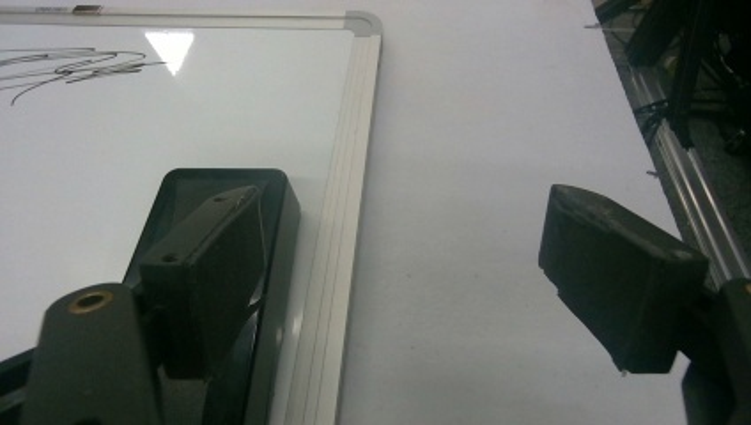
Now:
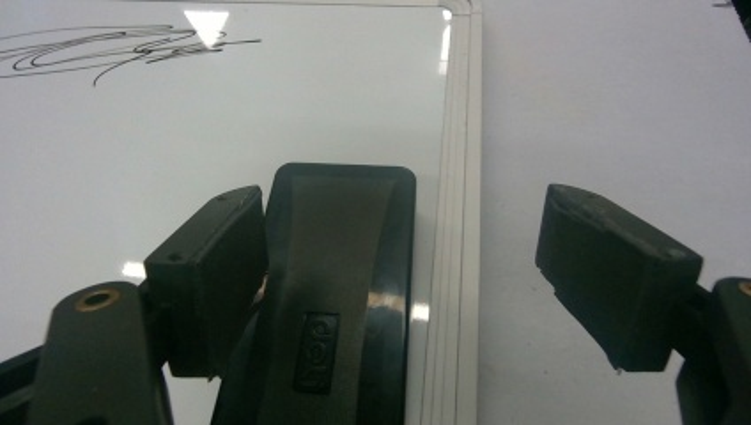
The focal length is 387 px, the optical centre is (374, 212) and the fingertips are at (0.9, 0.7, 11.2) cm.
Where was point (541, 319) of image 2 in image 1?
[412, 301]
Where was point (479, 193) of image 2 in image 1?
[359, 193]
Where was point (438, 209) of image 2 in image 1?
[323, 208]
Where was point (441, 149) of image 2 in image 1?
[332, 155]
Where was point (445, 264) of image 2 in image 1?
[324, 259]
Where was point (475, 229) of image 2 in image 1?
[354, 224]
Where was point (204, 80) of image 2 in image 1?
[121, 98]
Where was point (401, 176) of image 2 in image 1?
[273, 176]
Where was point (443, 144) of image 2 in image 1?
[334, 150]
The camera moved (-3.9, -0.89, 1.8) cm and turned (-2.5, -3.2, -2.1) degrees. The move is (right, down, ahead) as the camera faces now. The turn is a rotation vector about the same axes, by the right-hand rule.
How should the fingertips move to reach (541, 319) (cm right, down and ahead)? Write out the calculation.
In image 1: (412, 301)
Lens distortion: small
With the camera's turn undone = (412, 301) rotated by (2.5, 3.2, 2.1) degrees = (431, 286)
Shift in x = 431 − 541 = -110 px
Pixels from centre = 431 − 374 = 57 px
Depth = (focal length × move right − pixels from centre × move ahead) ÷ shift = (387 × (-3.9) − 57 × 1.8) ÷ (-110) = (-1509.3 − 102.6) ÷ (-110) = -1611.9 ÷ (-110) = 14.7 cm
Right of the camera = (x − centre x) × depth ÷ focal length = (541 − 374) × 14.7 ÷ 387 = 6.3 cm
Down from the camera = (y − centre y) × depth ÷ focal length = (319 − 212) × 14.7 ÷ 387 = 4.1 cm
Offset = (right, down, depth) − fingertips = (6.3, 4.1, 14.7) − (0.9, 0.7, 11.2) = (5.4, 3.4, 3.5) cm
Between the fingers? no
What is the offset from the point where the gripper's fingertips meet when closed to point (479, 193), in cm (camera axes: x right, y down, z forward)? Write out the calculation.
In image 1: (359, 193)
Lens distortion: small
With the camera's turn undone = (359, 193) rotated by (2.5, 3.2, 2.1) degrees = (382, 176)
Shift in x = 382 − 479 = -97 px
Pixels from centre = 382 − 374 = 8 px
Depth = (focal length × move right − pixels from centre × move ahead) ÷ shift = (387 × (-3.9) − 8 × 1.8) ÷ (-97) = (-1509.3 − 14.4) ÷ (-97) = -1523.7 ÷ (-97) = 15.7 cm
Right of the camera = (x − centre x) × depth ÷ focal length = (479 − 374) × 15.7 ÷ 387 = 4.3 cm
Down from the camera = (y − centre y) × depth ÷ focal length = (193 − 212) × 15.7 ÷ 387 = -0.8 cm
Offset = (right, down, depth) − fingertips = (4.3, -0.8, 15.7) − (0.9, 0.7, 11.2) = (3.4, -1.5, 4.5) cm
Between the fingers? no
